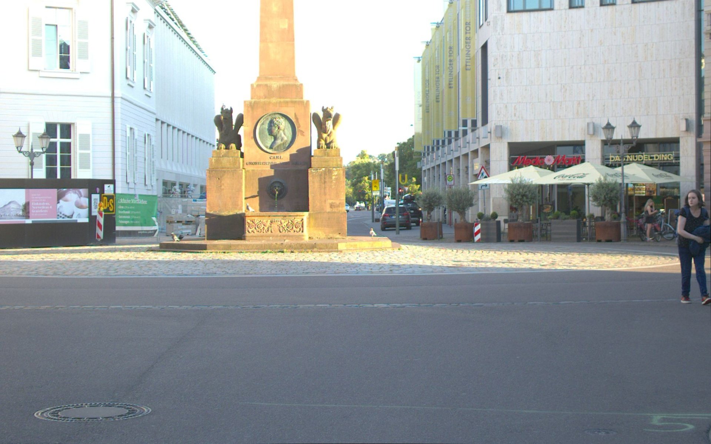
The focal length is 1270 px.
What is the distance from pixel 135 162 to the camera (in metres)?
59.9

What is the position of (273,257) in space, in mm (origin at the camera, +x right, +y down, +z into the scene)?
(-1757, 884, 28117)

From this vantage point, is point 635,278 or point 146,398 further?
point 635,278

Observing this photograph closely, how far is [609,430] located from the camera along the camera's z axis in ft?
27.5

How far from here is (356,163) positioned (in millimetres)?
32764

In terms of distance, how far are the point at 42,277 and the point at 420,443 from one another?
17.0 m

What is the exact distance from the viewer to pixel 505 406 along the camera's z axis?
921 centimetres

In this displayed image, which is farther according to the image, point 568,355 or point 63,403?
point 568,355

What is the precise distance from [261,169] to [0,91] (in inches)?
1057

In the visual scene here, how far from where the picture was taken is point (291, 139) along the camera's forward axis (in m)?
33.1

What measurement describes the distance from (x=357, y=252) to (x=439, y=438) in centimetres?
2215

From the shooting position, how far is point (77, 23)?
58.4 metres

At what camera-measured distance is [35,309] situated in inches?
688

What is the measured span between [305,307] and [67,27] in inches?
1725

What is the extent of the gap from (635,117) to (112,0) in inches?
966

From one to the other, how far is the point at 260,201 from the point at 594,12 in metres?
29.2

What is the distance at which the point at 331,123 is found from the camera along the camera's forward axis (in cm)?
3376

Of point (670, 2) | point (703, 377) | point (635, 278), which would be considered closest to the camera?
point (703, 377)

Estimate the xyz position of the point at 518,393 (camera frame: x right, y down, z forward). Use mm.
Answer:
(1302, 1372, 9979)

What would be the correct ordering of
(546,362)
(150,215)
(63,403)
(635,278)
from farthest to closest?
(150,215)
(635,278)
(546,362)
(63,403)

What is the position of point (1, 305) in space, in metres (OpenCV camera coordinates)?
(-5.01, 1.25, 18.07)

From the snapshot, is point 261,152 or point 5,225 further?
point 5,225

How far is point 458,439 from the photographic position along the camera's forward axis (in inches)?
313
